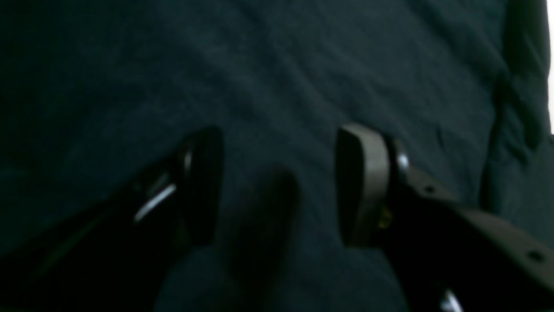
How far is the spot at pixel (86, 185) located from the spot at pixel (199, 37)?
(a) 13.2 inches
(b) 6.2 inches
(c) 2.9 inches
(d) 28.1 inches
(c)
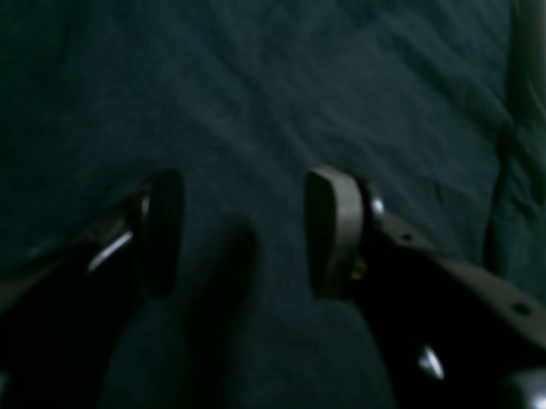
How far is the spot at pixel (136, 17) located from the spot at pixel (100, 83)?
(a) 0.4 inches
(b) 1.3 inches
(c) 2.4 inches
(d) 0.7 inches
(b)
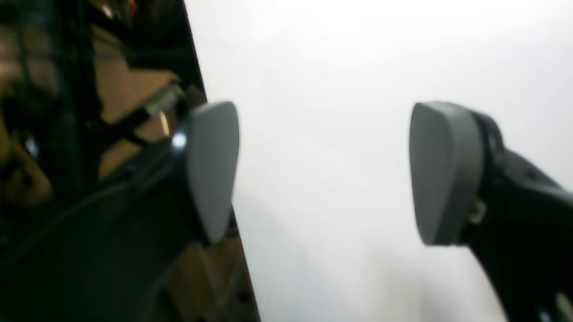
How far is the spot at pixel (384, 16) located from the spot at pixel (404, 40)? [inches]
0.9 inches
